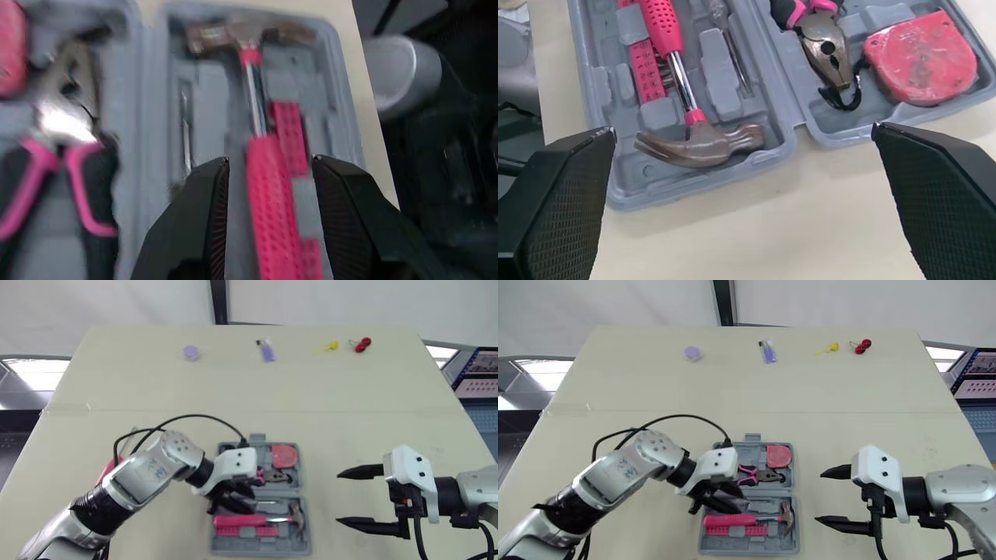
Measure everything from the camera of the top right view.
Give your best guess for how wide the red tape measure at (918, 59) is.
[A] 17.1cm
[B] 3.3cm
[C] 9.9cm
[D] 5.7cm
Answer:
[D]
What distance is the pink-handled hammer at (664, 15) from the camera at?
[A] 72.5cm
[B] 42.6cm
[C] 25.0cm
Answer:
[C]
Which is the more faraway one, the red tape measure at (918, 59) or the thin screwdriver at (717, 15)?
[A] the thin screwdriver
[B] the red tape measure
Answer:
[A]
